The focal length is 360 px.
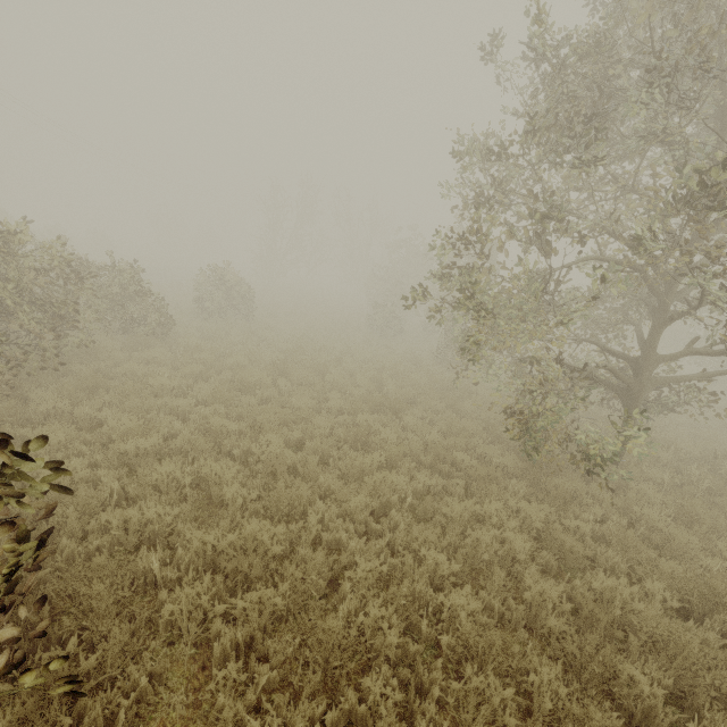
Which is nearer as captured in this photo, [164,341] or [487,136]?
[487,136]

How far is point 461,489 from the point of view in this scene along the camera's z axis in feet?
22.3

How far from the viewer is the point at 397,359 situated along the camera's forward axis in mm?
15148

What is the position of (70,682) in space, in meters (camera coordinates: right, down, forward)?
(-2.05, 2.23, 2.55)

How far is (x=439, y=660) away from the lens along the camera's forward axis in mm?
3666

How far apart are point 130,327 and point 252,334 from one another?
15.3ft

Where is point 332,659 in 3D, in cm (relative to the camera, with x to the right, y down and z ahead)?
(-30, 288, 354)

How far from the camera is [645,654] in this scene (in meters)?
4.22

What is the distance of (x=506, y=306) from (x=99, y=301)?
11444 mm

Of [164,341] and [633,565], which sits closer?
[633,565]

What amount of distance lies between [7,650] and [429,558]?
4.09 m

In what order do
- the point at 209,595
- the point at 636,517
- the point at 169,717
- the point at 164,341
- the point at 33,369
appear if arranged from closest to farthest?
the point at 169,717 < the point at 209,595 < the point at 636,517 < the point at 33,369 < the point at 164,341

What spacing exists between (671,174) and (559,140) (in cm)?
175

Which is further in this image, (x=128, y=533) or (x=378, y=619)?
(x=128, y=533)

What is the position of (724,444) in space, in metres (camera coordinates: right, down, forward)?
(11.93, 2.69, 12.02)

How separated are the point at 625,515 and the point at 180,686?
26.1 feet

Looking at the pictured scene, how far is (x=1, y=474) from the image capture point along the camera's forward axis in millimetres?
2416

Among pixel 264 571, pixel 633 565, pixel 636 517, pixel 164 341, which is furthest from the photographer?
pixel 164 341

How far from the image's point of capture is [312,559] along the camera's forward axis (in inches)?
190

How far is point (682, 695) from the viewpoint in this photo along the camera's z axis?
3988 millimetres
